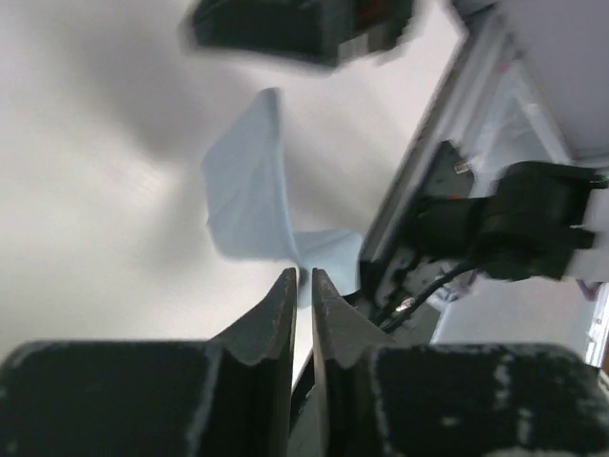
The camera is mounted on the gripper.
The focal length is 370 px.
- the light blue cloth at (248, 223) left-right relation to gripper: Left.
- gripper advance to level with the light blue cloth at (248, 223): 46 mm.
